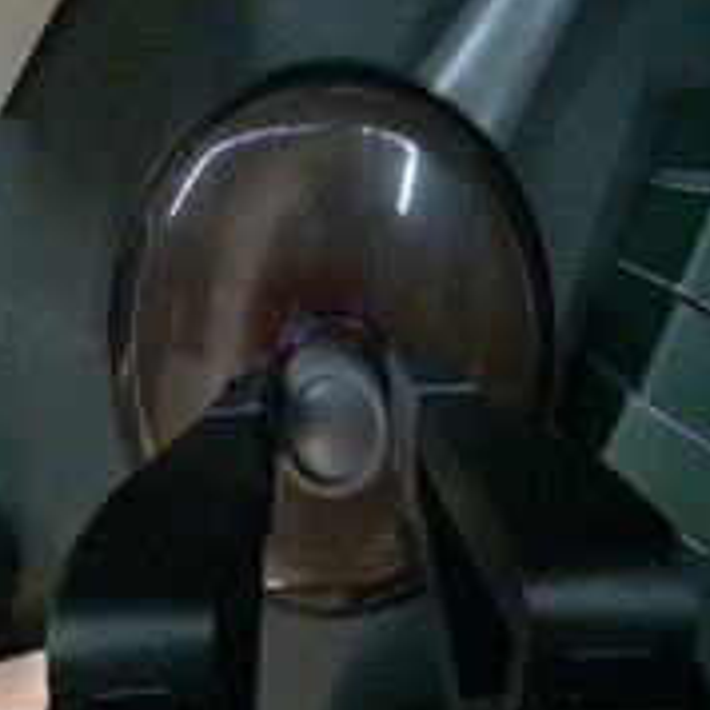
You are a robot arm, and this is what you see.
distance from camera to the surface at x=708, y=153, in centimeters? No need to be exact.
20 centimeters, roughly.
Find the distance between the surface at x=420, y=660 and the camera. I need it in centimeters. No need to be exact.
26 centimeters or so.
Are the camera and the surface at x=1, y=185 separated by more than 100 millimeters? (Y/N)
Y.
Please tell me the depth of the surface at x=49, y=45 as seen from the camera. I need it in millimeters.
Maybe 229 millimeters.
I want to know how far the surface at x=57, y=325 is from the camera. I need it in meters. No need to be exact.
Estimated at 0.24 meters.
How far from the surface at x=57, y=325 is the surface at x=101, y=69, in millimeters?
That's roughly 79 millimeters.
